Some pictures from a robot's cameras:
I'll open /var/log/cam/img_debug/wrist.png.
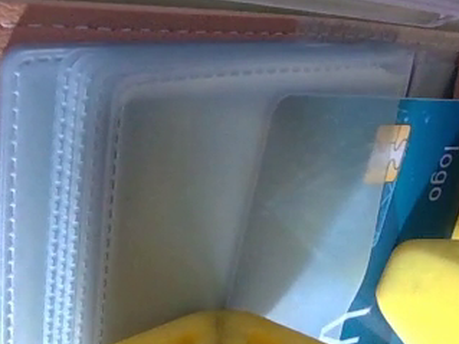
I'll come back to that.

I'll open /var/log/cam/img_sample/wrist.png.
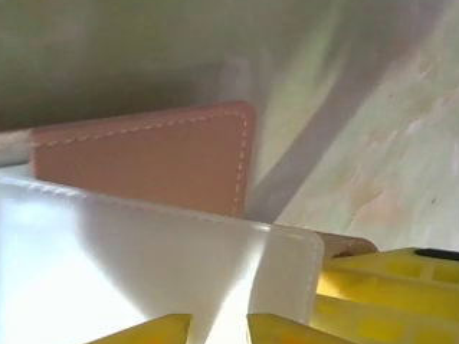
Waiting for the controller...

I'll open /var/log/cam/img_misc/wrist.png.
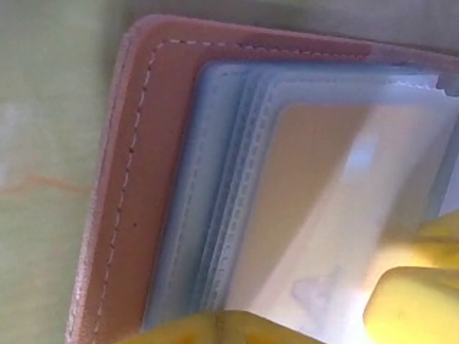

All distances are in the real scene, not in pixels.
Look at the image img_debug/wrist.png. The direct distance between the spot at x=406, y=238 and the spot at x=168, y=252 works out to 5.4 centimeters.
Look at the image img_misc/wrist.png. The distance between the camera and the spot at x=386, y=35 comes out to 11.9 centimeters.
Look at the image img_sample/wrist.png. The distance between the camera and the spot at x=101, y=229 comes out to 9.2 centimeters.
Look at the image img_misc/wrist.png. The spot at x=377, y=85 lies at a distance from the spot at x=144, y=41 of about 4.8 centimeters.
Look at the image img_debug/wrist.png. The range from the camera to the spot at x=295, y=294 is 10.2 centimeters.
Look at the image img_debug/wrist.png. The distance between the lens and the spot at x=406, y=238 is 11.3 centimeters.
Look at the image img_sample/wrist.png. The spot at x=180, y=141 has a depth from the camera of 12.7 centimeters.
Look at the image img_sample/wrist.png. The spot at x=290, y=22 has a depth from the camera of 15.5 centimeters.
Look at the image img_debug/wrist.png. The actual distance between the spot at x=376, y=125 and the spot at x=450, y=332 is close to 3.9 centimeters.
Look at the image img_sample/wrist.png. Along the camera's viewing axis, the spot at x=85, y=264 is 9.3 centimeters out.
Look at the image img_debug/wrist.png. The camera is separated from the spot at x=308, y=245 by 9.9 centimeters.
